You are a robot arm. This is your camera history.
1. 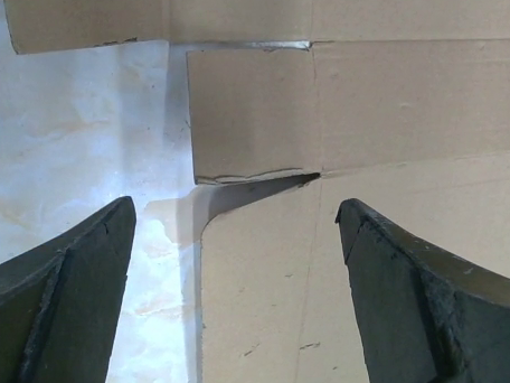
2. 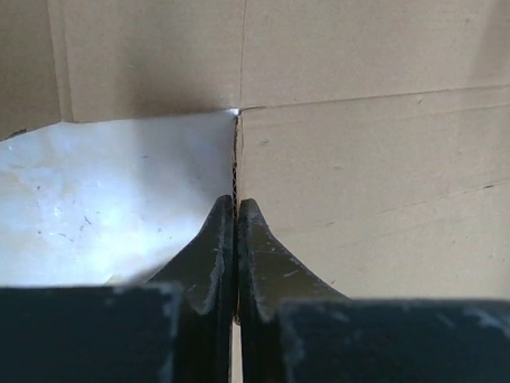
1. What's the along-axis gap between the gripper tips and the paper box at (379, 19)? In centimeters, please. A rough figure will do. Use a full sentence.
In the gripper's forward direction, the gap from the tips to the paper box at (379, 19) measures 8 cm.
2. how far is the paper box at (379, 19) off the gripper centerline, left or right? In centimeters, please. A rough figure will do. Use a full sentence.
The horizontal offset in the image from the tool tip to the paper box at (379, 19) is 6 cm right.
